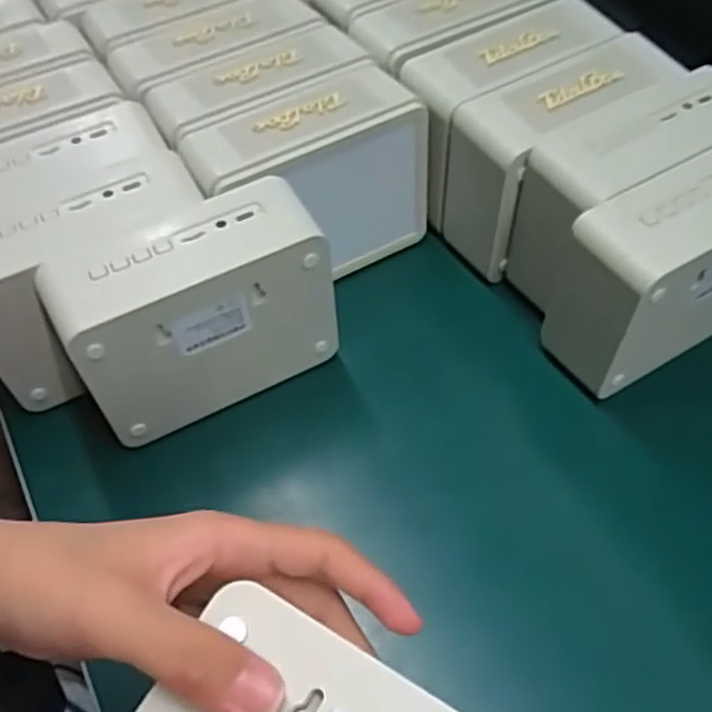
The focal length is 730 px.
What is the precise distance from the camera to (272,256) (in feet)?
1.198

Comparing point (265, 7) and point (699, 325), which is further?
point (265, 7)

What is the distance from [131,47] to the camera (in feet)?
1.584

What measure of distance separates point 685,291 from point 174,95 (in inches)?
12.16

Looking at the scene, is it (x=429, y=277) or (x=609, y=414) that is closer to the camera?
(x=609, y=414)

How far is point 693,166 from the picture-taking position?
38.7cm

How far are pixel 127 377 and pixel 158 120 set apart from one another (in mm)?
161

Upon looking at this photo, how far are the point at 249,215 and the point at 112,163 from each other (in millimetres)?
90

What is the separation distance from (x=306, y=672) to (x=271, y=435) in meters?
0.232

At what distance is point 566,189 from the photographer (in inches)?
15.26

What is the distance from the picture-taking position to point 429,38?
0.475 meters

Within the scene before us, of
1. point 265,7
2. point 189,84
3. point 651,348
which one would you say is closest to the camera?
point 651,348

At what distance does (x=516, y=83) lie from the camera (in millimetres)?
441

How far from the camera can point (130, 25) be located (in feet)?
1.634

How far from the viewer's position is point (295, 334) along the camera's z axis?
41.5 cm

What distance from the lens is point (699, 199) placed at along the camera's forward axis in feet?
1.224

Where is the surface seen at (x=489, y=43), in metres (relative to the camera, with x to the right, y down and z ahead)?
(0.081, -0.189, 0.468)

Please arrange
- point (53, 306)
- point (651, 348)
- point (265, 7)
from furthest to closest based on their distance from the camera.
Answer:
point (265, 7) → point (651, 348) → point (53, 306)

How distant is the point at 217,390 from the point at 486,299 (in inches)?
7.19

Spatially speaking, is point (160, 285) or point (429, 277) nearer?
point (160, 285)

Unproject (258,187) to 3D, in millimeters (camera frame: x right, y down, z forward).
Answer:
(-51, -86, 392)

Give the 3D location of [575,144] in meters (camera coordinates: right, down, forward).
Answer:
(0.117, -0.111, 0.401)

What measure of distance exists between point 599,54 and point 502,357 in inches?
7.28
